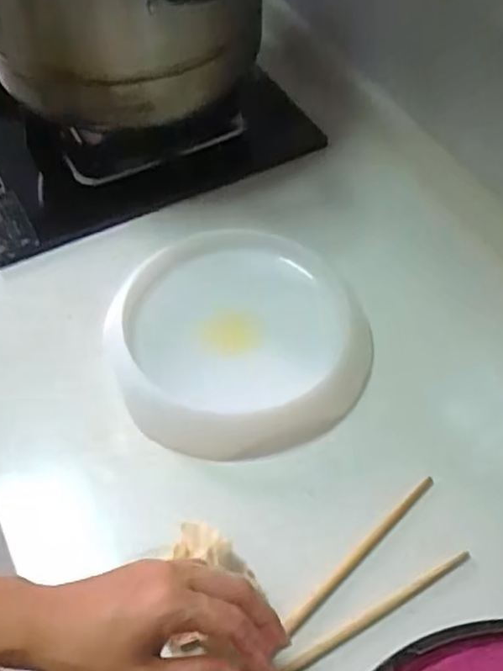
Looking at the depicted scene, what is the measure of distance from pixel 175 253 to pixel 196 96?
0.510 feet

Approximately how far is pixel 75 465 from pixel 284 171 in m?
0.40

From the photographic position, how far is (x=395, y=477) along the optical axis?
1.815ft

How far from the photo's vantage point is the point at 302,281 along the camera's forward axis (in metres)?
0.62

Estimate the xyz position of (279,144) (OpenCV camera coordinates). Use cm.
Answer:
(3.0, -21.0, 73.8)

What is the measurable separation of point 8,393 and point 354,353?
1.055ft

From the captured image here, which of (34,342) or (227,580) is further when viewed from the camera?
(34,342)

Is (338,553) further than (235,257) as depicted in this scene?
No

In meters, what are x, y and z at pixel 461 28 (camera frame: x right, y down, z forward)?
(0.224, -0.327, 0.720)

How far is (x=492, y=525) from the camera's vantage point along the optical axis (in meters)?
0.53

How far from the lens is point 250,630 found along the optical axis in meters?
0.37

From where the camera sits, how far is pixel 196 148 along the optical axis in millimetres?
749

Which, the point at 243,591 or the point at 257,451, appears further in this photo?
the point at 257,451

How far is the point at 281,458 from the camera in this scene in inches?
22.14

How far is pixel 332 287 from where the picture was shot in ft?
2.04

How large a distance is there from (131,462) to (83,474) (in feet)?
0.14

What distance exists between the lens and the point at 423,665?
0.42m

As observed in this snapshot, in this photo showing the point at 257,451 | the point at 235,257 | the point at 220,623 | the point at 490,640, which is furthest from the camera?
the point at 235,257

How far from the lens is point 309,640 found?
0.48 metres

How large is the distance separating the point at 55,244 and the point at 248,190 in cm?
22.1

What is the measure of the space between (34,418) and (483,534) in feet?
1.29

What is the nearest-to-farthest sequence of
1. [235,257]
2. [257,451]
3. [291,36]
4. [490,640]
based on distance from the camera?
[490,640], [257,451], [235,257], [291,36]

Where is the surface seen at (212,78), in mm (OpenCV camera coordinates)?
(-39, -257, 671)
